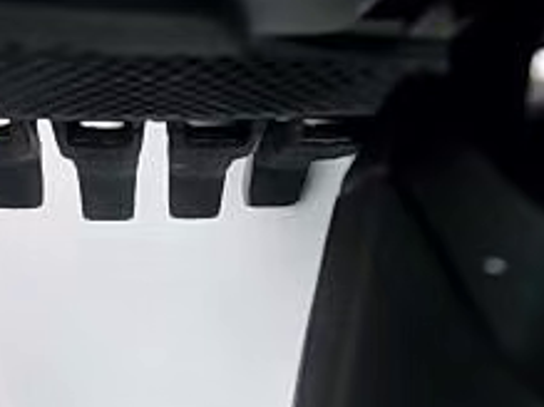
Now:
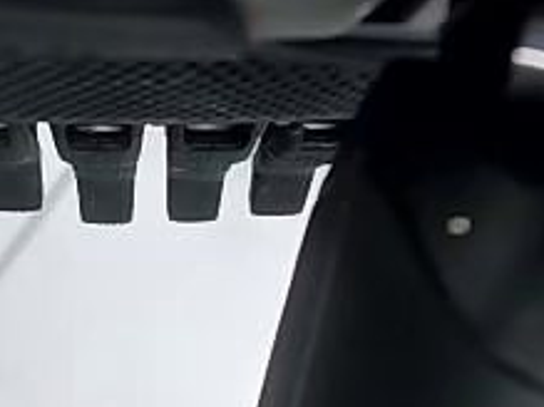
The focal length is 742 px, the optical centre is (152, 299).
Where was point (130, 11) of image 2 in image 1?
on the gripper
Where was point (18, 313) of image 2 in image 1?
out of view
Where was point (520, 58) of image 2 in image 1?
moved
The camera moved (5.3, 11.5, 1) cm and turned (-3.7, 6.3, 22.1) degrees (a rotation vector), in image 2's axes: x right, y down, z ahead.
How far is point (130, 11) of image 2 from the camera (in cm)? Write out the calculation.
In image 1: it moves with the camera, so can't triangulate
Estimated depth: about 5.1 cm
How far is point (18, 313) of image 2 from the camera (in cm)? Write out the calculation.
In image 1: out of view, so can't triangulate
Estimated depth: about 41.8 cm
